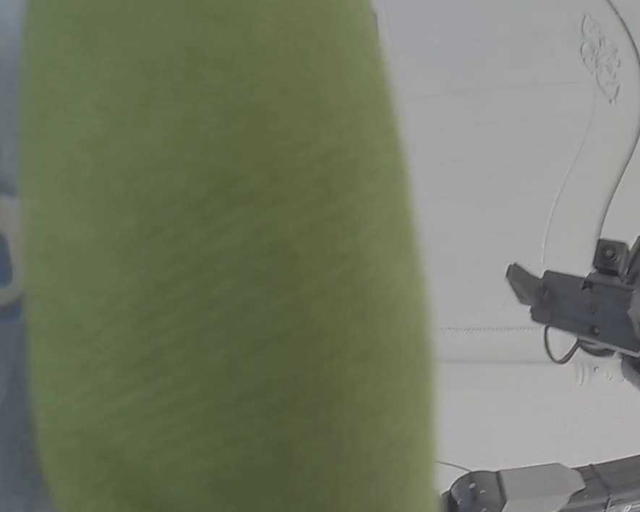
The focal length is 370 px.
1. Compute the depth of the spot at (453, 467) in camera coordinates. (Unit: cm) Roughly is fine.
Around 81 cm
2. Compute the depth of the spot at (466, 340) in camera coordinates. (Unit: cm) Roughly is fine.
Around 84 cm
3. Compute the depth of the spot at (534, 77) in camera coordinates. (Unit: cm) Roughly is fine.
Around 81 cm
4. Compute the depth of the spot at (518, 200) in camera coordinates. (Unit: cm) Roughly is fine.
Around 82 cm
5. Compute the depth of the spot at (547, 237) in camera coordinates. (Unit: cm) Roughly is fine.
Around 80 cm
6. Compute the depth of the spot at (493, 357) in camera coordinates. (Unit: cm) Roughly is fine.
Around 82 cm
